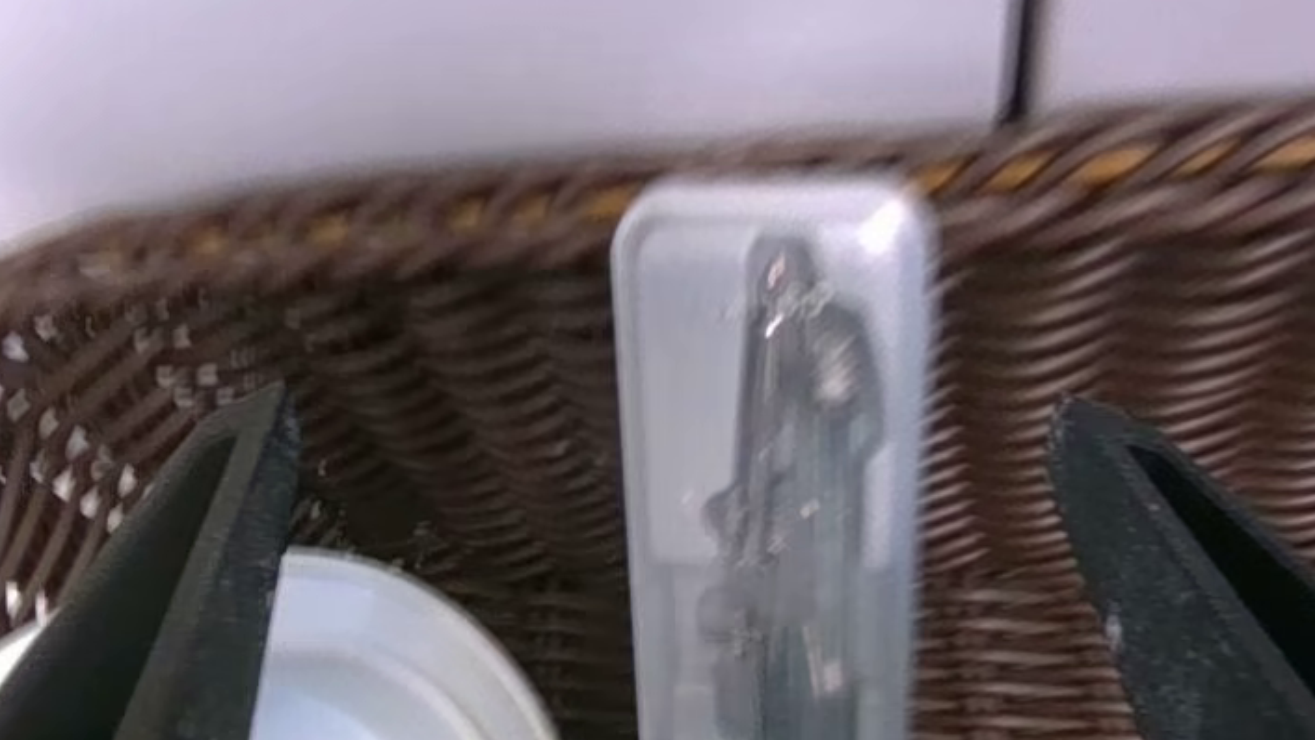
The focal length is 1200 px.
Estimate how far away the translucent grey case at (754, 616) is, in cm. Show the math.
Actual size ≈ 3.4 cm
Opposite edges: (633, 624), (913, 607)
Size in pixels = √((913 - 633)² + (624 - 607)²) = 281 px
Distance from the camera = focal length × actual size / size in pixels = 1200 × 3.4 / 281 = 14.5 cm
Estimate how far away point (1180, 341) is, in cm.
16.4
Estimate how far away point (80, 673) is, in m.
0.086
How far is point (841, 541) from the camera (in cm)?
14.3
